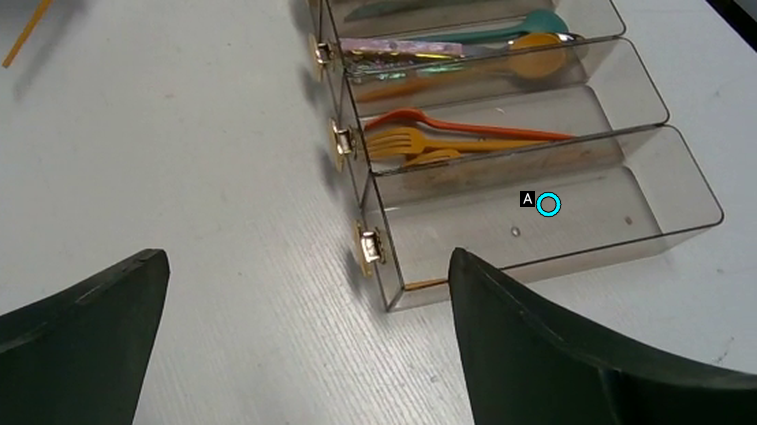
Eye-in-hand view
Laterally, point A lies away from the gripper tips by 174 millimetres to the right.
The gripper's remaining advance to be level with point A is 179 millimetres.
